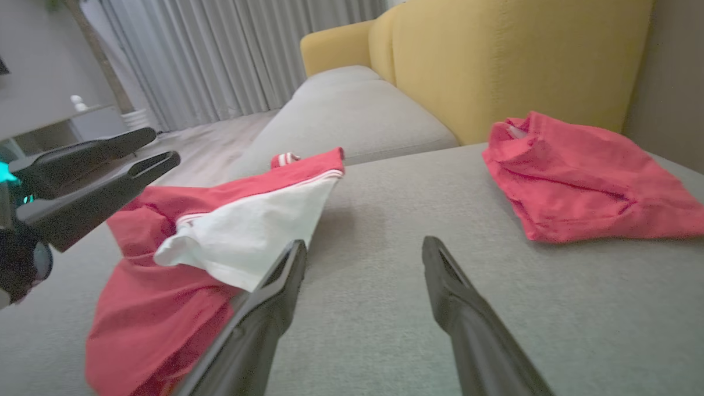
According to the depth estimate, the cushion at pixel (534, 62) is 52 centimeters from the camera.
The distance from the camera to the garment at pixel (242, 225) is 23 centimeters.
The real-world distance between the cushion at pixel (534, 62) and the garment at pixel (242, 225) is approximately 57 centimeters.
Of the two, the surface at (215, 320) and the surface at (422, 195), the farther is the surface at (422, 195).
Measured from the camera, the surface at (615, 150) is 27 centimeters away.
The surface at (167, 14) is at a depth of 333 centimeters.
